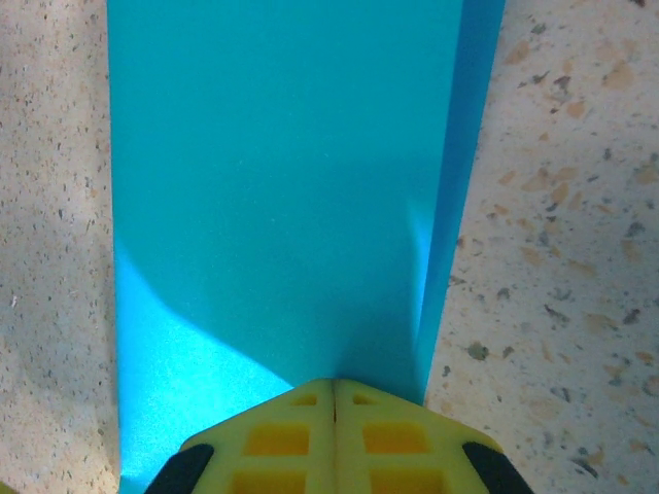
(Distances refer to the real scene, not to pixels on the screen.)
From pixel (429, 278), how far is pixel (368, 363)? 2.4cm
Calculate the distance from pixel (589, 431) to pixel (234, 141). 9.8cm
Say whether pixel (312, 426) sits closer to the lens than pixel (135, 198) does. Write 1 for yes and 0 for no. 1
